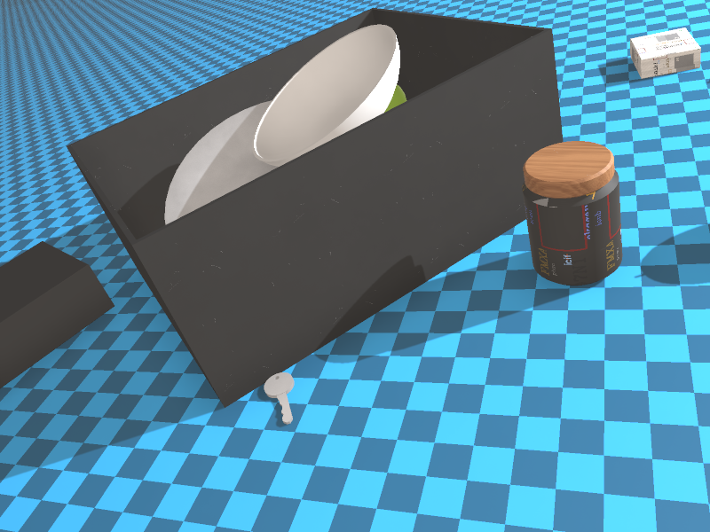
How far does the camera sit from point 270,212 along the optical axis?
0.490 metres

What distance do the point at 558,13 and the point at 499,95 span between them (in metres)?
0.658

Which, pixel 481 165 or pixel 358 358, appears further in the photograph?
pixel 481 165

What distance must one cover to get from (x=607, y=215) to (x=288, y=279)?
25.7 cm

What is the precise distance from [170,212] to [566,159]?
0.388 meters

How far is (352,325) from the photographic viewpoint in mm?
576

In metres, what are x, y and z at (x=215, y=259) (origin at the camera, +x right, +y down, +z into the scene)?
(-0.105, -0.005, 0.481)

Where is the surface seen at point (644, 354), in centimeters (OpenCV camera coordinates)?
(21.0, 6.4, 46.4)

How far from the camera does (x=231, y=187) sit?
2.204 ft

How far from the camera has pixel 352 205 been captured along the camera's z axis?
0.526 metres

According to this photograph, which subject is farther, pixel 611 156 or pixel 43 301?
pixel 43 301

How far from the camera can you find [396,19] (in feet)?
2.485

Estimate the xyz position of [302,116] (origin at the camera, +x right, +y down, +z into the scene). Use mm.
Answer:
(-56, -160, 683)

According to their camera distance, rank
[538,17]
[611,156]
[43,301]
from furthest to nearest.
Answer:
[538,17]
[43,301]
[611,156]

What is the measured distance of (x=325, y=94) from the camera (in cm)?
68.4

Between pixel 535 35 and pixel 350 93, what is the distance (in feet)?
0.650

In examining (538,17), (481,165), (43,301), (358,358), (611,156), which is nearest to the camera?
(611,156)

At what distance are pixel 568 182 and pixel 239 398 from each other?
0.319m

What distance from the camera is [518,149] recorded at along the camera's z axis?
598 millimetres

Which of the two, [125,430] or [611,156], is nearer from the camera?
[611,156]

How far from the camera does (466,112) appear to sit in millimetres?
550

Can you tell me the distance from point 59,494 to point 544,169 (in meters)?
0.464

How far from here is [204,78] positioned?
55.05 inches
